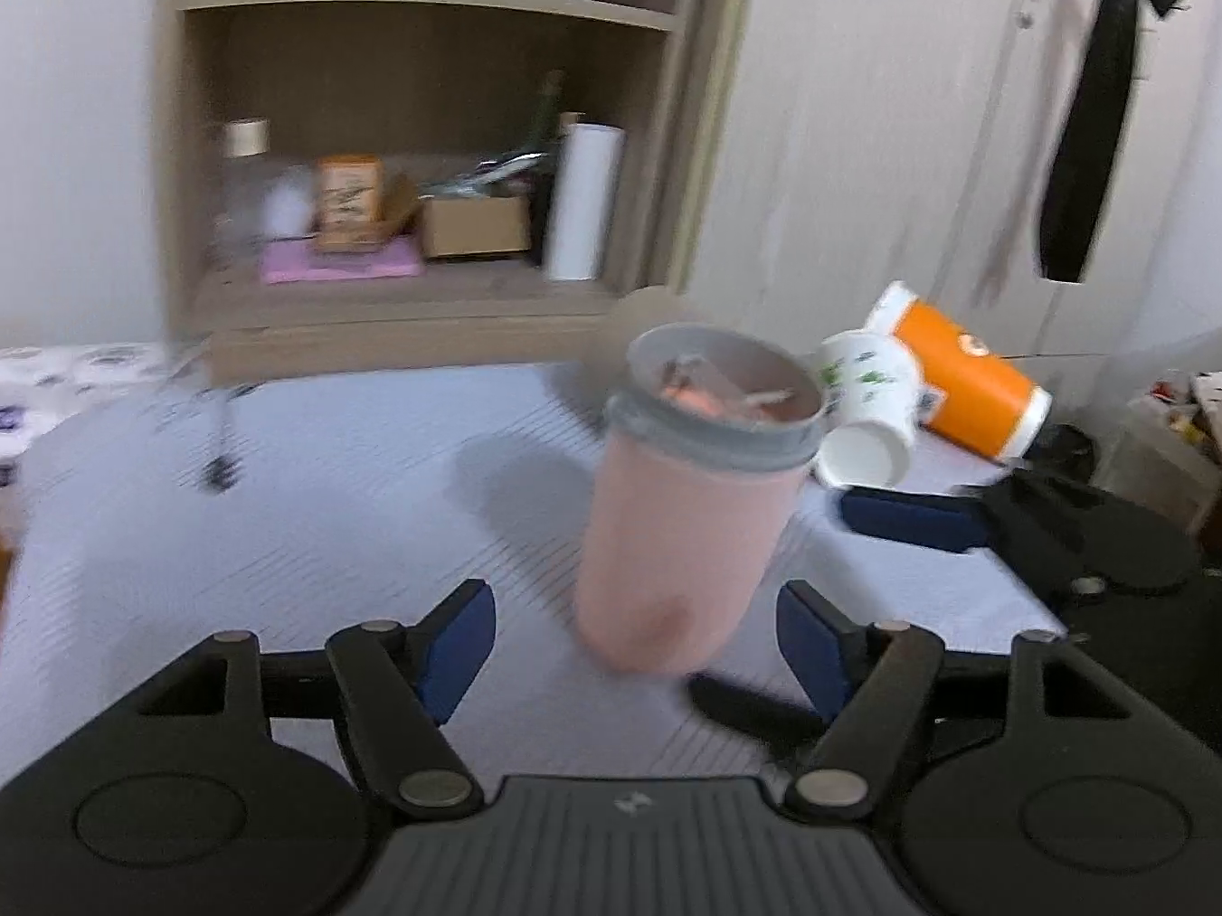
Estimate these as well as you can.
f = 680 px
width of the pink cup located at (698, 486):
57 millimeters
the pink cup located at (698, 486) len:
121 millimeters
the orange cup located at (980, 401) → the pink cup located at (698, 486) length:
310 millimeters
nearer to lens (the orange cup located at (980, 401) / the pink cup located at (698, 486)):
The pink cup
